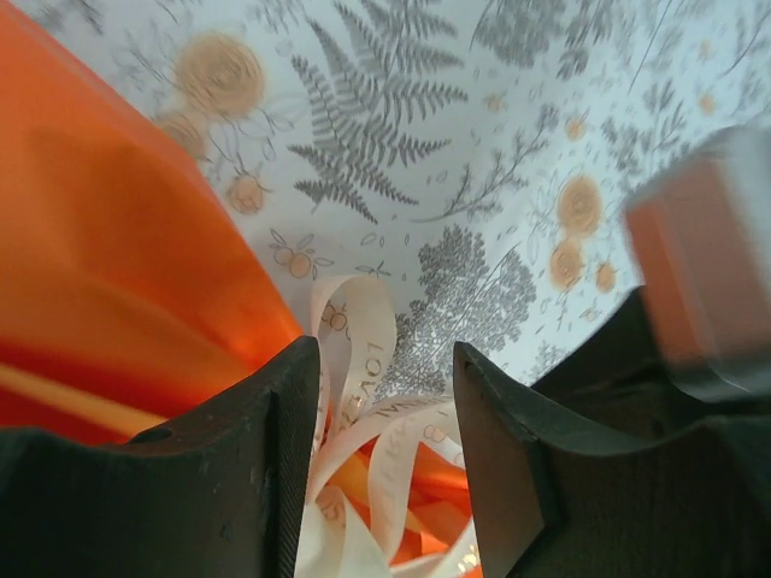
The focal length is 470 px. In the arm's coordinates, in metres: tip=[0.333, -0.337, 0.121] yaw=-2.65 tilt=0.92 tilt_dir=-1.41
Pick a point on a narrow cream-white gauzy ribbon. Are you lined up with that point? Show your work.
Narrow cream-white gauzy ribbon: pixel (339, 547)
Going straight down, the gripper lands at: (307, 321)
Gap right in the image: about -0.005 m, after correcting for the viewing angle (in raw pixels, the point is right of the landing spot)
Gap up in the image: about -0.080 m
Image right, in the arm's axes = (cos(yaw), sin(yaw)) = (cos(-2.65), sin(-2.65)) = (-0.882, -0.472)
Image up, in the arm's axes = (-sin(yaw), cos(yaw)) = (0.472, -0.882)
Move = gap right * image right + gap up * image up = -0.005 * (-0.882, -0.472) + (-0.080) * (0.472, -0.882) = (-0.033, 0.073) m
Target = tip + move = (0.333, -0.337) + (-0.033, 0.073) = (0.300, -0.264) m
Length of the move = sqrt((-0.033)^2 + 0.073^2) = 0.080 m
Lined up (within 0.02 m)? 0.080 >= 0.02, so no
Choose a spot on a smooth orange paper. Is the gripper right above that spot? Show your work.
Smooth orange paper: pixel (137, 301)
Going straight down, the gripper lands at: (307, 321)
Gap right in the image: about -0.071 m
Gap up in the image: about 0.015 m
Image right, in the arm's axes = (cos(yaw), sin(yaw)) = (cos(-2.65), sin(-2.65)) = (-0.882, -0.472)
Image up, in the arm's axes = (-sin(yaw), cos(yaw)) = (0.472, -0.882)
Move = gap right * image right + gap up * image up = -0.071 * (-0.882, -0.472) + 0.015 * (0.472, -0.882) = (0.070, 0.020) m
Target = tip + move = (0.333, -0.337) + (0.070, 0.020) = (0.403, -0.317) m
Length of the move = sqrt(0.070^2 + 0.020^2) = 0.073 m
Lined up (within 0.02 m)? 0.073 >= 0.02, so no
